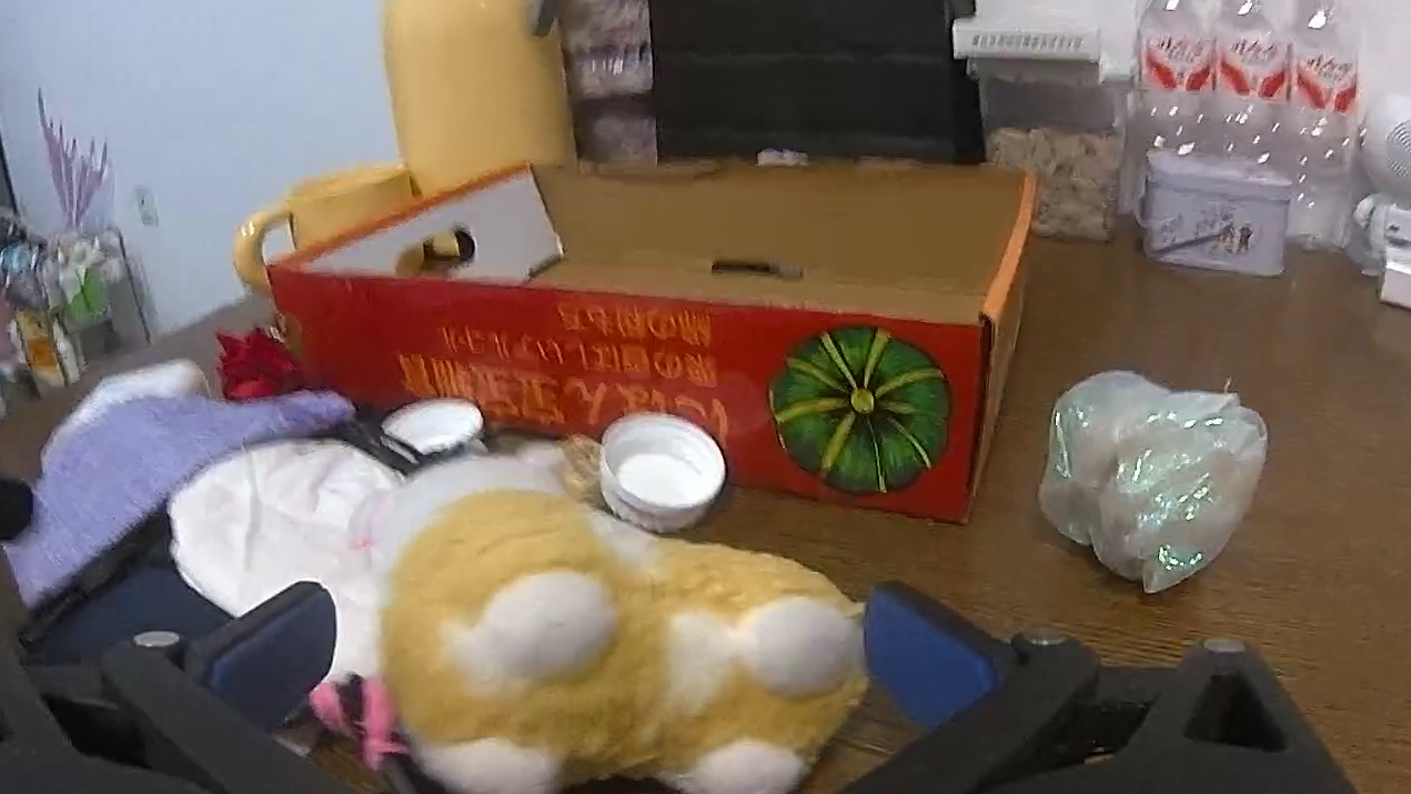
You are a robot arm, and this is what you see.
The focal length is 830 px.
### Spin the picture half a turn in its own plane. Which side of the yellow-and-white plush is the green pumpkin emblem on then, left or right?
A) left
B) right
A)

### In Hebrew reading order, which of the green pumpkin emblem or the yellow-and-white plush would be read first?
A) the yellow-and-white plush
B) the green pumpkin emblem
B)

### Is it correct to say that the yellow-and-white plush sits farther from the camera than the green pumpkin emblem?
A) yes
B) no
B)

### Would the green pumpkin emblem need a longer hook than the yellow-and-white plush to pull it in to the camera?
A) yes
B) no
A)

